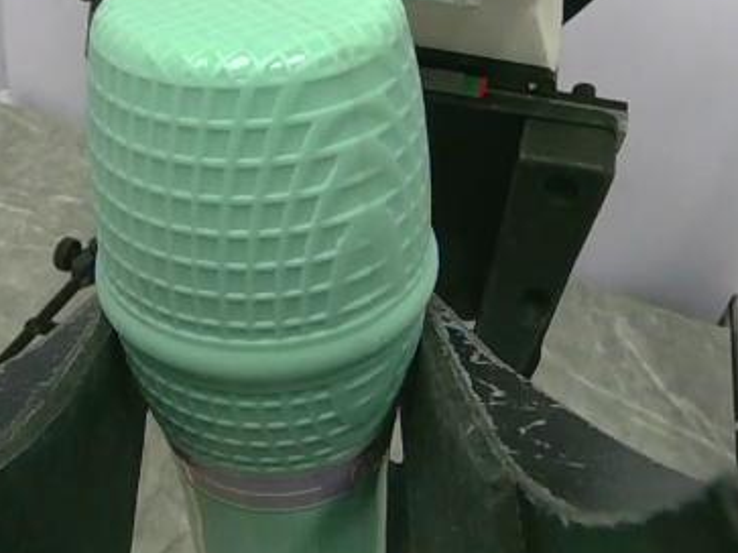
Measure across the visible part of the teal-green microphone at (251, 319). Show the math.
Actual size ~ 3.8 cm
Edges: (116, 327), (424, 309)
Size in the image = sqrt((424 - 116)**2 + (327 - 309)**2) = 309 px
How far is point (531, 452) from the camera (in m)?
0.081
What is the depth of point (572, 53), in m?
0.678
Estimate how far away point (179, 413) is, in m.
0.113
